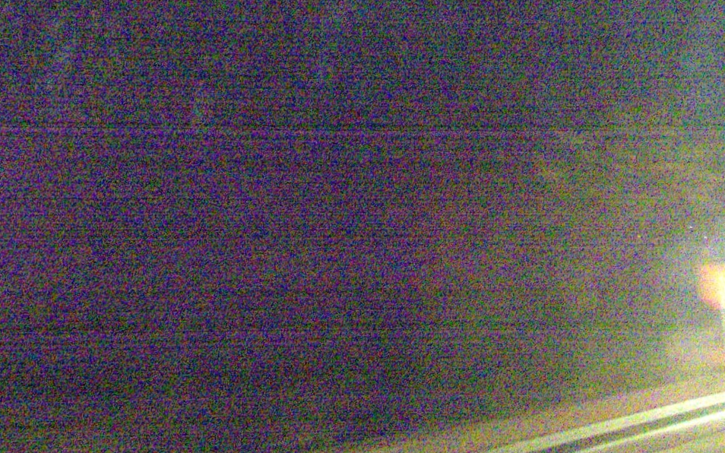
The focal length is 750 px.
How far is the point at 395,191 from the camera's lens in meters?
7.21

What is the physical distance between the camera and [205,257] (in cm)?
710

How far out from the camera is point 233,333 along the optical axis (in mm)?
5989

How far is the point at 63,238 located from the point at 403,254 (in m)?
3.47

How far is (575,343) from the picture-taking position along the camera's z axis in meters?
8.05

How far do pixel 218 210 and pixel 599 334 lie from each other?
161 inches

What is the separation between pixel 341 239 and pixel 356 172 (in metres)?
1.82

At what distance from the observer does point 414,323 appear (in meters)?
7.30

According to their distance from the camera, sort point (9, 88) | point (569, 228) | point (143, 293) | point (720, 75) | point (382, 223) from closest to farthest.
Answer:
point (143, 293)
point (382, 223)
point (9, 88)
point (569, 228)
point (720, 75)

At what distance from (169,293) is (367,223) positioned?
2139 mm

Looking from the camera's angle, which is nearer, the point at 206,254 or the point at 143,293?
the point at 143,293

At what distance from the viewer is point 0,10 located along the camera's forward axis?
8675 millimetres

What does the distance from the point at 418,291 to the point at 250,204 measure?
1754 millimetres

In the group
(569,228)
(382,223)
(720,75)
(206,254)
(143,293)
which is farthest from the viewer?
(720,75)

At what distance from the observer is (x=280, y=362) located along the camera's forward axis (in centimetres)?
1992

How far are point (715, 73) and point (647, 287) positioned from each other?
153 ft

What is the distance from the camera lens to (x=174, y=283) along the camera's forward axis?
20.6 feet

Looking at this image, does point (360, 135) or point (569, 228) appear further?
point (569, 228)

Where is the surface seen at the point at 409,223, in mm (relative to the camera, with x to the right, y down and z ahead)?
(492, -31, 7780)

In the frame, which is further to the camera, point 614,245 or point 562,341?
point 614,245

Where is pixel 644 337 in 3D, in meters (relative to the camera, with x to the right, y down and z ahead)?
(3.29, 1.25, 8.46)

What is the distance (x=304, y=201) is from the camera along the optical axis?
783 centimetres

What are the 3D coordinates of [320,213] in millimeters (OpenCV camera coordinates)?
(-382, -117, 7355)
